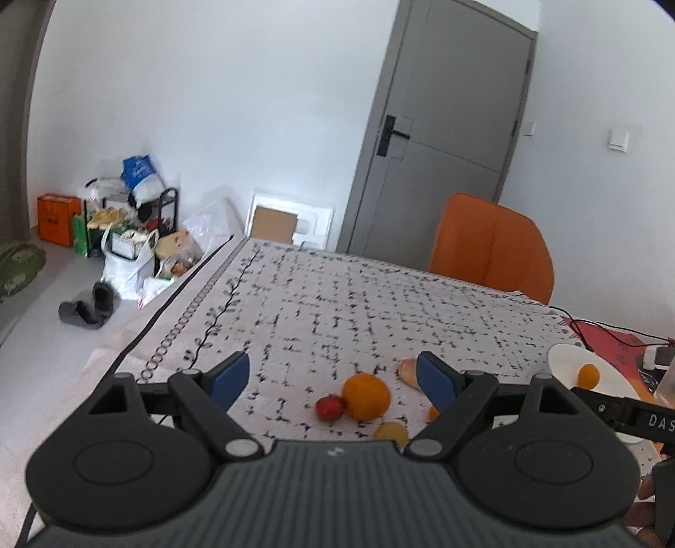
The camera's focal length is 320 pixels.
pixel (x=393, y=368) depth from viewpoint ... 31.6 cm
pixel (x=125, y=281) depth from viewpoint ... 135.4 cm
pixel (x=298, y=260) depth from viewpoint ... 50.4 cm
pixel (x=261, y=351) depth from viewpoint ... 28.7 cm
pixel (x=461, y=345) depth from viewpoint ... 37.8 cm
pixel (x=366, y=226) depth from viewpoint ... 176.4 cm
